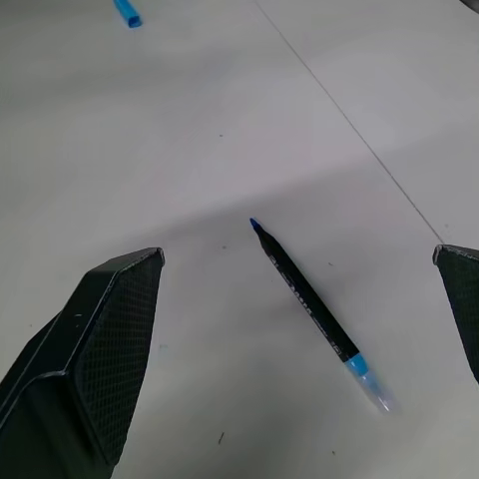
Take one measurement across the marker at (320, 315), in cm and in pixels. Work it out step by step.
Real size ≈ 14.1 cm
Endpoints: (250, 221), (390, 409)
Apparent size = √((390 - 250)² + (409 - 221)²) = 234 px
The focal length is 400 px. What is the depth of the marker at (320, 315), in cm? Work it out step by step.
Distance = focal length × real size / apparent size = 400 × 14.1 / 234 = 24.1 cm
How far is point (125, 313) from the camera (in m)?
0.076
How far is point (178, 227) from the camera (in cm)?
25.3
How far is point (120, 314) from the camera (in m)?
0.074
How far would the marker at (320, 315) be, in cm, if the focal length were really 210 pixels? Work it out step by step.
Distance = focal length × real size / apparent size = 210 × 14.1 / 234 = 12.7 cm
